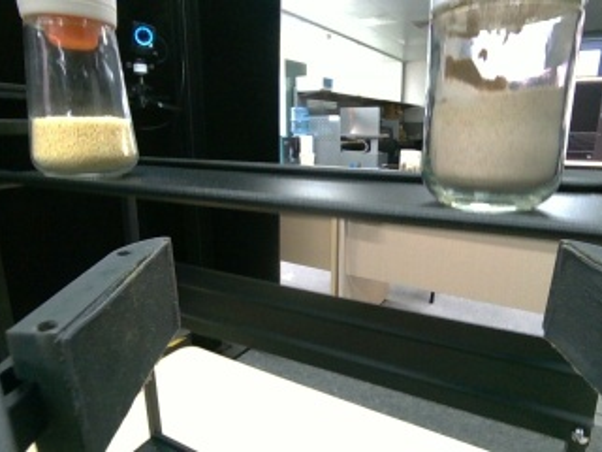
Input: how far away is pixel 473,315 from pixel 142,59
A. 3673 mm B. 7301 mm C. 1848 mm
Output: C. 1848 mm
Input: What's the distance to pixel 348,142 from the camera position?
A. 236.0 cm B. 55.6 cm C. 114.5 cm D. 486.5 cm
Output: D. 486.5 cm
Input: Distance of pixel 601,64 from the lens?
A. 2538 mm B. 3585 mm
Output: B. 3585 mm
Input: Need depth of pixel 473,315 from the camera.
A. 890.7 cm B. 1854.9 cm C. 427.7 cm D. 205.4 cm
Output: D. 205.4 cm
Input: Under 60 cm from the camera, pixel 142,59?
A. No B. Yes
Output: A. No
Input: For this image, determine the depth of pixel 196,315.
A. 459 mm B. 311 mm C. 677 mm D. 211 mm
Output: B. 311 mm
